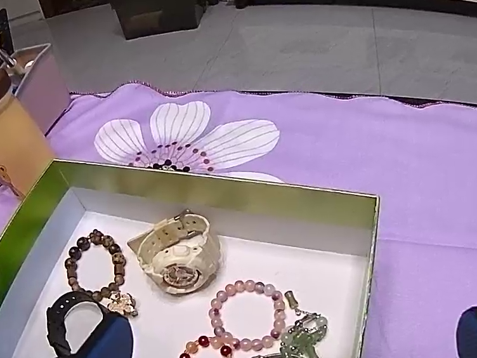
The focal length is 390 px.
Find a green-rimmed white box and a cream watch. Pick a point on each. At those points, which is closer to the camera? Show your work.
Green-rimmed white box: pixel (304, 240), depth ~ 30.0 cm
Cream watch: pixel (177, 254), depth ~ 26.2 cm
Comparison: 26.2 < 30.0
Answer: cream watch
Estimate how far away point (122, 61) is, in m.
1.453
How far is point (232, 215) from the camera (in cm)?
29.4
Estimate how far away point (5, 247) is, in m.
0.246
